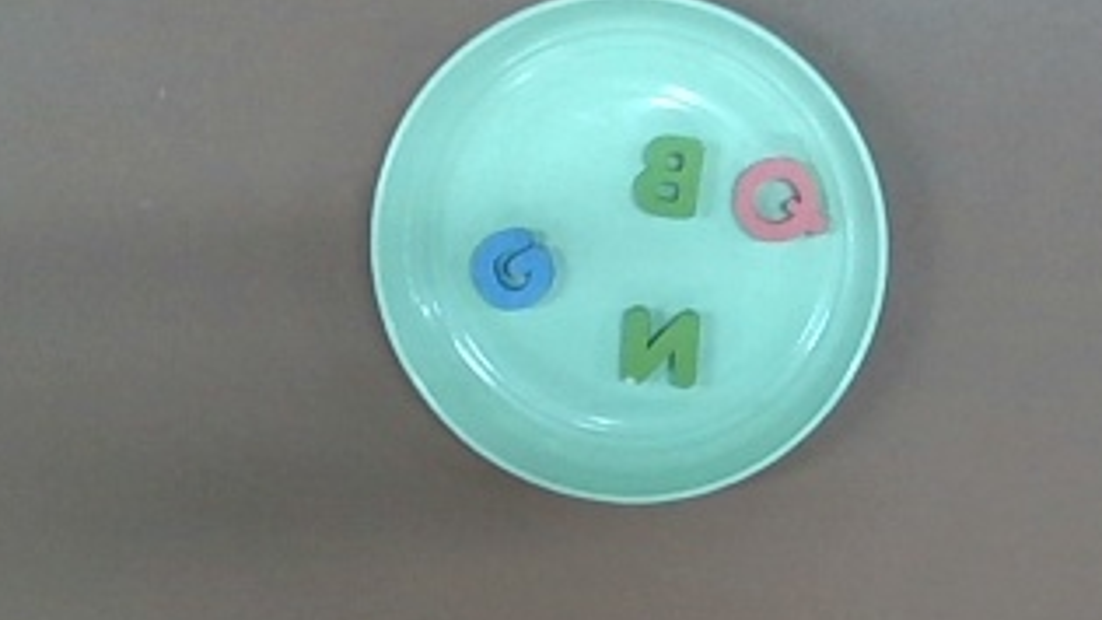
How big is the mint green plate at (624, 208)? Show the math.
Physical span ≈ 19.7 cm
Edges: (399, 130), (859, 360)
Span in pixels = √((859 − 399)² + (360 − 130)²) = 514 px
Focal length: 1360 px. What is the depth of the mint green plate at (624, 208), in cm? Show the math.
Depth = focal length × physical span ÷ span in pixels = 1360 × 19.7 ÷ 514 = 52.1 cm
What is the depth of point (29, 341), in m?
0.56
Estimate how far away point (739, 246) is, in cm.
54.0
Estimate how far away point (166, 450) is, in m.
0.57
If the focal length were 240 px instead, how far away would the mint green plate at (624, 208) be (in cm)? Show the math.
Depth = focal length × physical span ÷ span in pixels = 240 × 19.7 ÷ 514 = 9.2 cm
